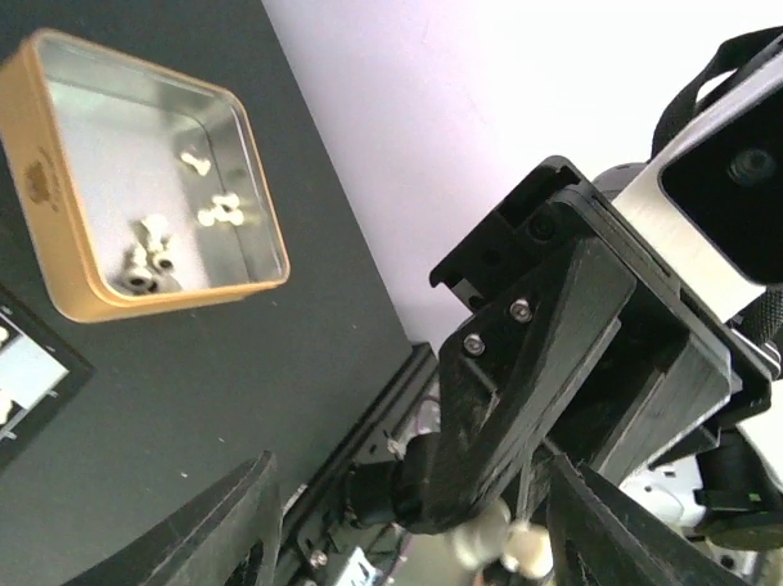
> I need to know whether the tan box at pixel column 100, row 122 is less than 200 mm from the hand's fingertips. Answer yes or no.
no
